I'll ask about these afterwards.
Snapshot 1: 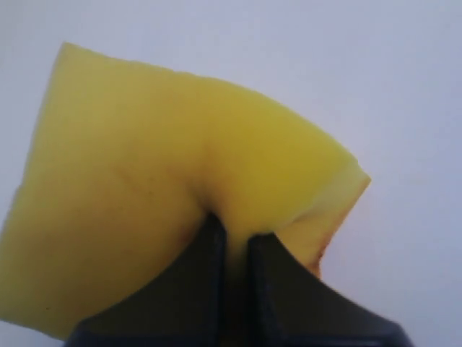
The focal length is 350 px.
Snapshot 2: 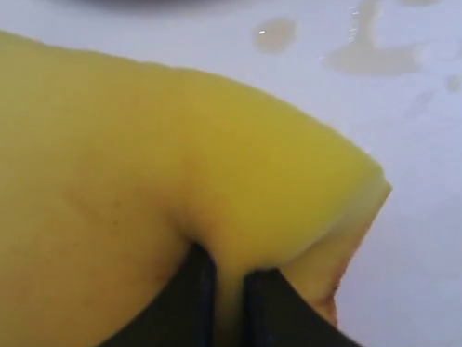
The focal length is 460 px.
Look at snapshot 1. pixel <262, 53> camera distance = 7 inches
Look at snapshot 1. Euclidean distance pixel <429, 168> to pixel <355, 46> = 2 inches
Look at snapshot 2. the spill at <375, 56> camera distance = 7 inches
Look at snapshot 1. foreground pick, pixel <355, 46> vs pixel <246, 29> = pixel <355, 46>
